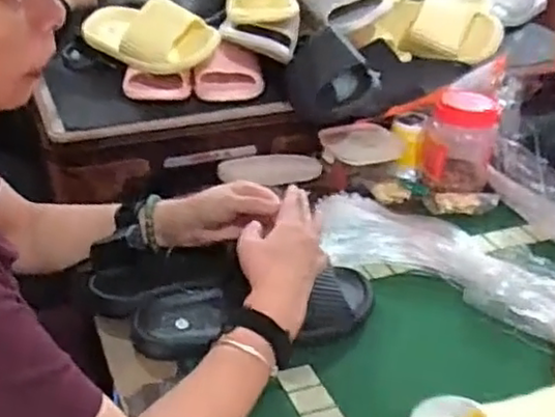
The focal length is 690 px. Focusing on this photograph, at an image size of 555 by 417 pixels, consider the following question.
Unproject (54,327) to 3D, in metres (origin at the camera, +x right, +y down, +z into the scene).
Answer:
(-0.330, 0.175, 0.989)

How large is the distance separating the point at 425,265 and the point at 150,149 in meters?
0.412

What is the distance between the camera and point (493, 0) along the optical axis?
1270mm

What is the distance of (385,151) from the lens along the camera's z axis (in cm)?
102.6

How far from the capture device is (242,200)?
2.507 ft

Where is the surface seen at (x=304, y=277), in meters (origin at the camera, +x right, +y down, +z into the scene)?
(0.026, 0.067, 0.674)

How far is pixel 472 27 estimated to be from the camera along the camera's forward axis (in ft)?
3.676

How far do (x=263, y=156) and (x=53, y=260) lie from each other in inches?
13.92

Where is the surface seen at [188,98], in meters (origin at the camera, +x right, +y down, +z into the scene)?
(-0.130, -0.162, 1.025)

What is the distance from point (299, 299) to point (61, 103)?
525 millimetres

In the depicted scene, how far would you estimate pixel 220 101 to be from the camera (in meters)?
1.031

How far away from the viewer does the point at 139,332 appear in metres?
0.721

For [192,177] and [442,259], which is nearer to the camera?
[442,259]

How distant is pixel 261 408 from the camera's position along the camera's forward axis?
0.674 metres

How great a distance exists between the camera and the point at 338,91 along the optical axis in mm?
955

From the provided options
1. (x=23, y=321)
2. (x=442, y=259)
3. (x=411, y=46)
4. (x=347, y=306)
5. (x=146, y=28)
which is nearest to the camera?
(x=23, y=321)

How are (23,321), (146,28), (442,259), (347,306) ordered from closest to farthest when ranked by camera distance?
(23,321), (347,306), (442,259), (146,28)

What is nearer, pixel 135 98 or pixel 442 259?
pixel 442 259

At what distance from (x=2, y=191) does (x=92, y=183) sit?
0.212 meters

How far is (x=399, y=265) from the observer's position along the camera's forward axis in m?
0.835

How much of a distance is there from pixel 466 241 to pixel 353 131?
0.819ft

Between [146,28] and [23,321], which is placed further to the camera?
[146,28]

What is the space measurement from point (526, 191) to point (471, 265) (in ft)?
0.683
